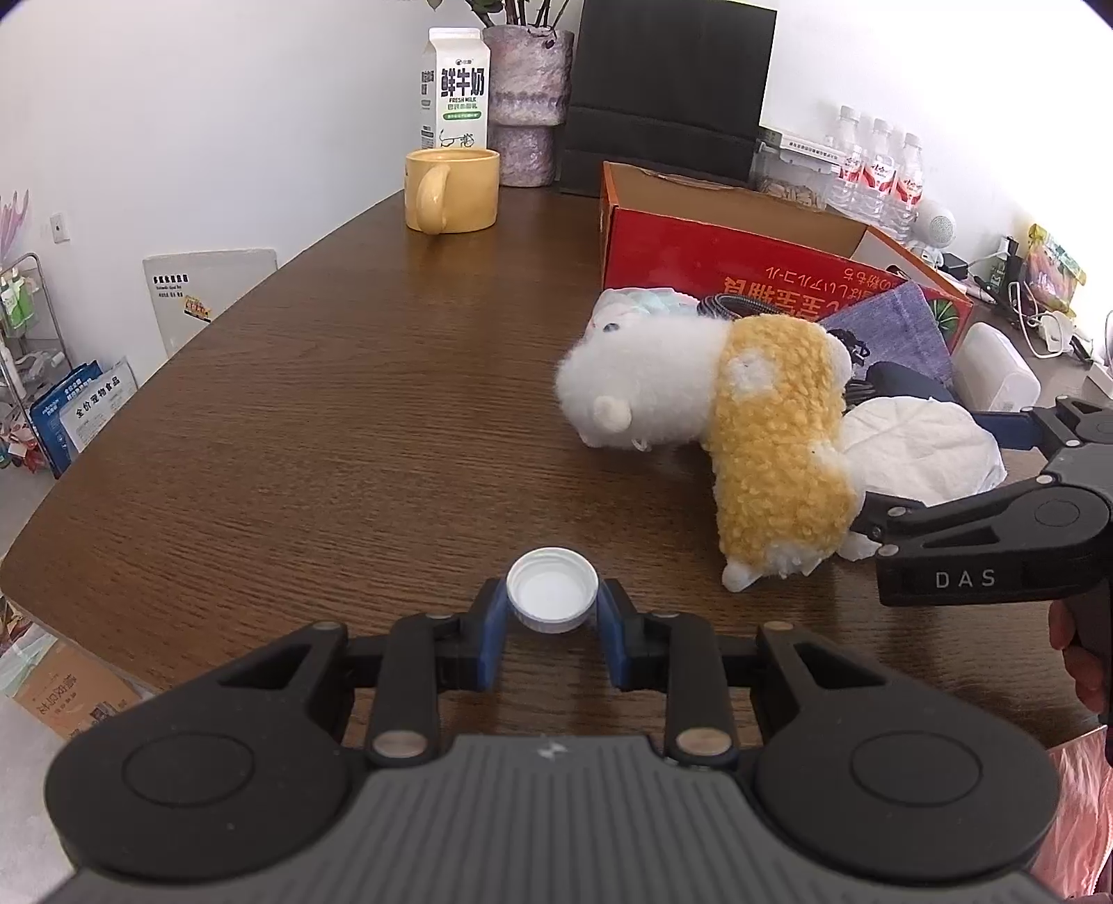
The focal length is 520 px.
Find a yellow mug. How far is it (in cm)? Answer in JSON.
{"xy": [450, 183], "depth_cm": 42.9}
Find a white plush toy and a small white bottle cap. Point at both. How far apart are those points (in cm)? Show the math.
White plush toy: at (751, 387), depth ≈ 17.6 cm
Small white bottle cap: at (550, 585), depth ≈ 15.9 cm
Offset across the image ≈ 9.7 cm
Depth offset = 17.6 − 15.9 = 1.7 cm
Distance = √(offset across the image² + depth offset²) = √(9.7² + 1.7²) = 9.8 cm
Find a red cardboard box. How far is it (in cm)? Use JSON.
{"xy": [682, 233], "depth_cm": 32.7}
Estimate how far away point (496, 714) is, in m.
0.14
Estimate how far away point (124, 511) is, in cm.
18.0
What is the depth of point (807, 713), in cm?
6.1
